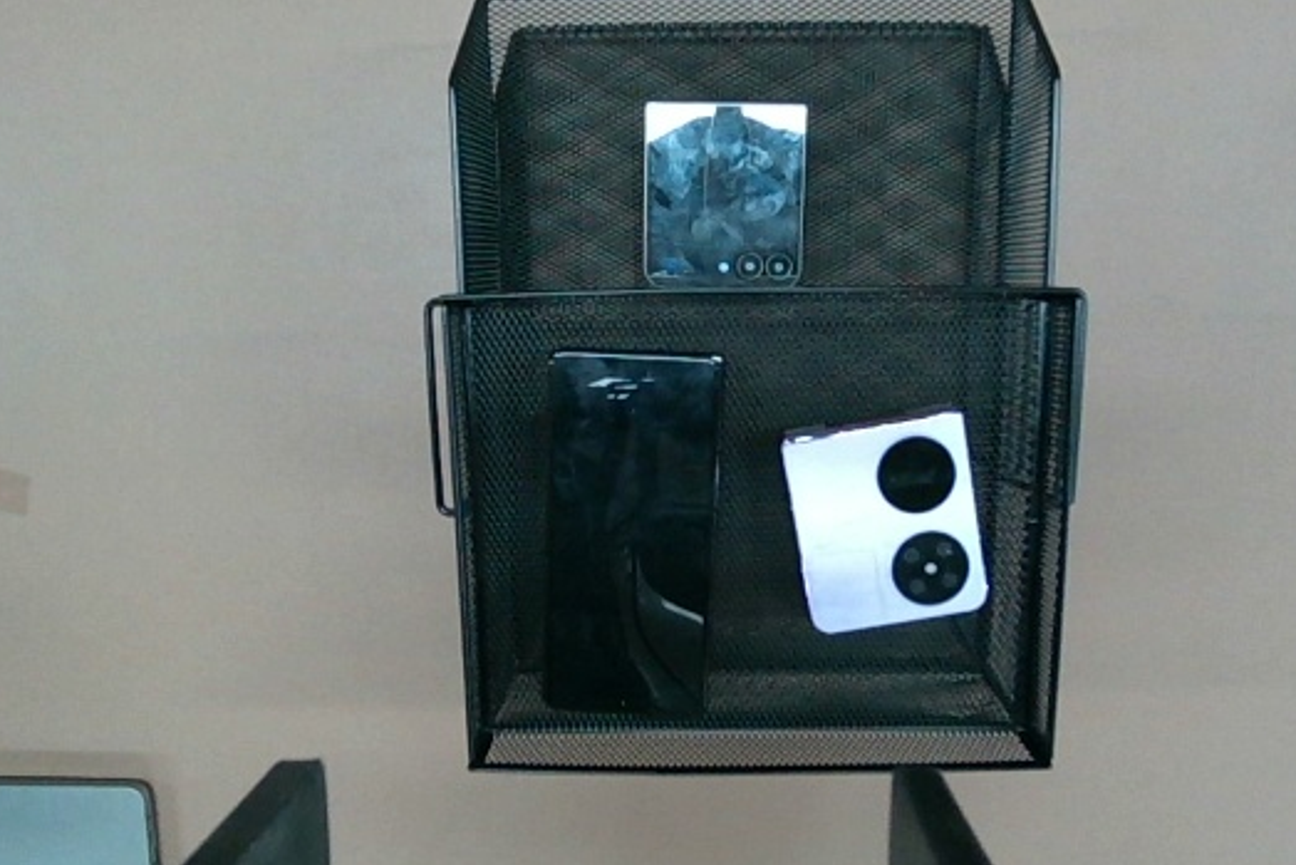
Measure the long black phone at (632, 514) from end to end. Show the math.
Real size ≈ 15.4 cm
Edge pixels: (627, 713), (637, 354)
Apparent size = √((637 - 627)² + (713 - 354)²) = 359 px
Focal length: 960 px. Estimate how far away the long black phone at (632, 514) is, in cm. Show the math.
Depth = focal length · real size / apparent size = 960 · 15.4 / 359 = 41.2 cm
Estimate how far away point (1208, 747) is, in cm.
55.9
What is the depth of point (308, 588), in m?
0.549
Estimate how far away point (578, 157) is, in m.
0.505
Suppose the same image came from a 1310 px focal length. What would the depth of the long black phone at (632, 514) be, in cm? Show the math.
Depth = focal length · real size / apparent size = 1310 · 15.4 / 359 = 56.2 cm
